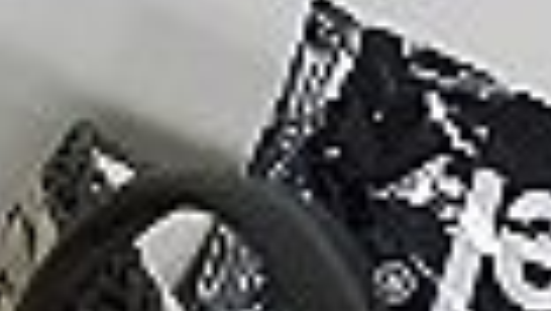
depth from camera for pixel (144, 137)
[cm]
Estimated at 42.7 cm.
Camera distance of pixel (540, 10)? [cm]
Maybe 51.6 cm.
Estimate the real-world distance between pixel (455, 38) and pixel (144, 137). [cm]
Roughly 24.8 cm.
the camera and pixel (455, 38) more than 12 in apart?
Yes.
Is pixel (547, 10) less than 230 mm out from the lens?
No.
